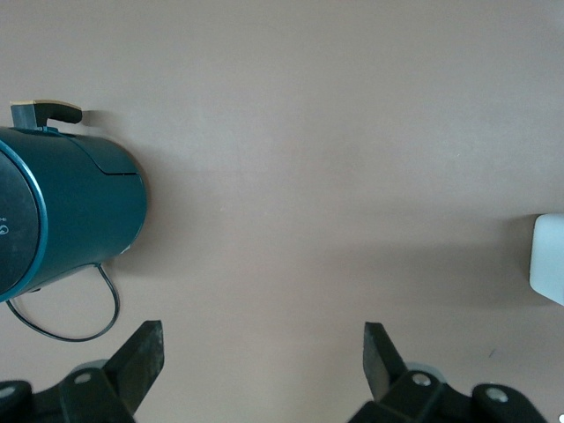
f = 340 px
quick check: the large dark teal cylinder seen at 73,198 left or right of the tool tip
From what I can see, left.
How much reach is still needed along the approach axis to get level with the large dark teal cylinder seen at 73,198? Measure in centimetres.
26.7 centimetres more.
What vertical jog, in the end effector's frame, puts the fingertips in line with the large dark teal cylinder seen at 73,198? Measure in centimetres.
You'd move 6.0 centimetres up.
